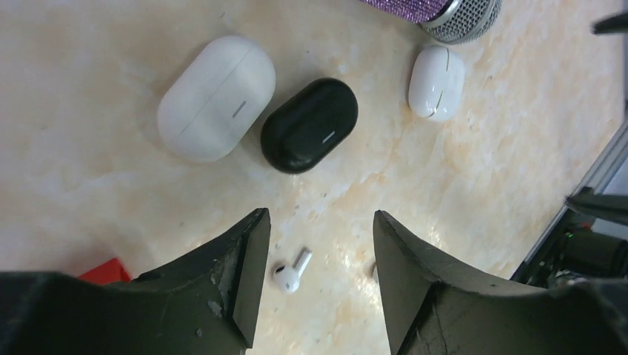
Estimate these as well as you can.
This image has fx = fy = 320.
Q1. How far must you still advance to be level with the black charging case at [308, 126]? Give it in centimetres.
A1. 5.5 cm

Q2. Is the smaller white case at [437, 81] left or right of the robot hand?
A2. right

Q3. Quick one: depth of the smaller white case at [437, 81]? Give it in centimetres.
A3. 22.6 cm

Q4. How far left/right must the TCP travel to sit in line with the black charging case at [308, 126]? Give it in centimetres.
A4. left 0.6 cm

